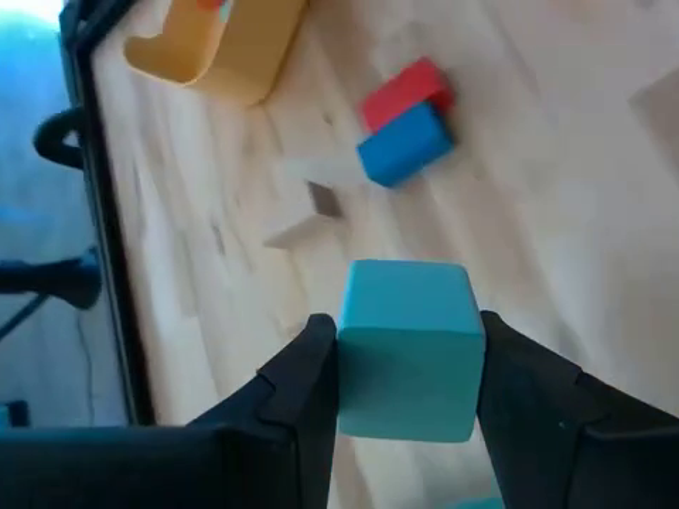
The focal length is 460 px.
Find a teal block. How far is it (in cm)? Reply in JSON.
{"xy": [409, 351], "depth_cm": 9.0}
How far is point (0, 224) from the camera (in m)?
2.674
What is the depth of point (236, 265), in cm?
42.6
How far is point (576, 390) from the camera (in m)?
0.068
